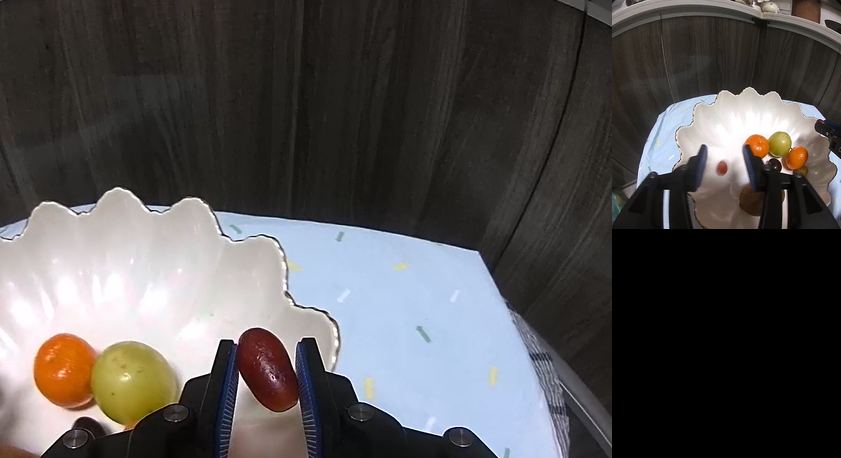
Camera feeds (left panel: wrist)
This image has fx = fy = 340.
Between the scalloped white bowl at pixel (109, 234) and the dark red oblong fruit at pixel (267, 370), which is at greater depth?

The farther one is the scalloped white bowl.

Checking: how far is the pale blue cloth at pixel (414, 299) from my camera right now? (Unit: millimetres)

Close to 248 millimetres.

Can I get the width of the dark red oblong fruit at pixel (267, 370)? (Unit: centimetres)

Looks like 1.7 centimetres.

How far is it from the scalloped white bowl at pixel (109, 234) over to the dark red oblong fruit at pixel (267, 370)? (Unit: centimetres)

That's roughly 17.3 centimetres.

